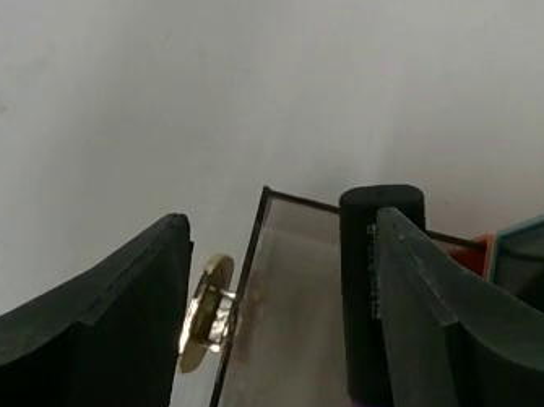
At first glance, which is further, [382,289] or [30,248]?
[30,248]

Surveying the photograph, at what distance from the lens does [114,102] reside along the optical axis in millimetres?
260

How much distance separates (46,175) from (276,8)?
11.7 centimetres

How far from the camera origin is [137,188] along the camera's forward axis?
255mm

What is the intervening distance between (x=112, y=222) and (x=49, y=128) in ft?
0.15

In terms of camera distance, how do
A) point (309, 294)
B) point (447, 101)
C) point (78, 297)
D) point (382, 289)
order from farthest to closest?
point (447, 101) → point (309, 294) → point (382, 289) → point (78, 297)

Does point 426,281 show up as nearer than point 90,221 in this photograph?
Yes

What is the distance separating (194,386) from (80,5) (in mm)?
161

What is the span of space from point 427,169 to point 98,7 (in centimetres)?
15.4

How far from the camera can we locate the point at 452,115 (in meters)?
0.27

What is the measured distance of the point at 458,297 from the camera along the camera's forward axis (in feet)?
0.30

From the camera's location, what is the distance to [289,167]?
10.25 inches

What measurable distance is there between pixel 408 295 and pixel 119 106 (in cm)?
18.7

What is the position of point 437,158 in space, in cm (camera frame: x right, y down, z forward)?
(6.9, -1.9, 26.5)

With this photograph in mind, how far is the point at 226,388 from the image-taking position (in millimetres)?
237

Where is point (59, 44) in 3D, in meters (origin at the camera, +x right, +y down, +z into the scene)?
(-0.087, -0.066, 0.263)

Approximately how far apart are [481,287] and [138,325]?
5.4cm

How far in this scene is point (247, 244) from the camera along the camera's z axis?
0.828 ft

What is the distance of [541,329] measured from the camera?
79 millimetres

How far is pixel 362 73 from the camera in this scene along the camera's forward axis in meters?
0.27

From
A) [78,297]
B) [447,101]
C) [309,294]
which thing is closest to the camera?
[78,297]

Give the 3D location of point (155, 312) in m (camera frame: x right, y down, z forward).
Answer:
(-0.020, 0.019, 0.116)

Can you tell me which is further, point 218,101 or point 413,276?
point 218,101
